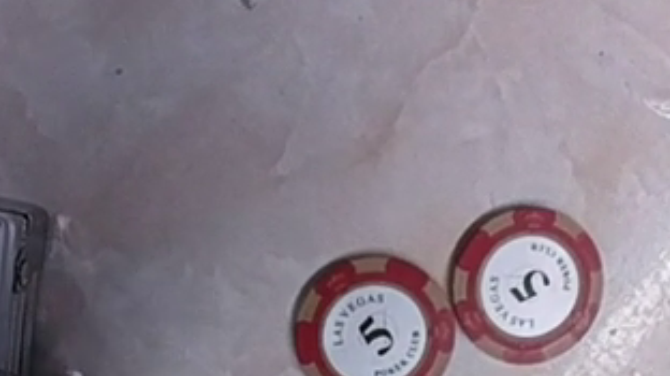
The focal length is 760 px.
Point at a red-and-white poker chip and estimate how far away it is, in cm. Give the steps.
Position in the image: (525, 267)
Opposite edges: (527, 207), (527, 362)
Apparent size = 362 - 207 = 155 px
True size ≈ 4.0 cm
Distance = focal length · true size / apparent size = 760 · 4.0 / 155 = 19.6 cm
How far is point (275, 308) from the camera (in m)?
0.189
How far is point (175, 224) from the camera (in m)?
0.189
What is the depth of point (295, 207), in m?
0.187
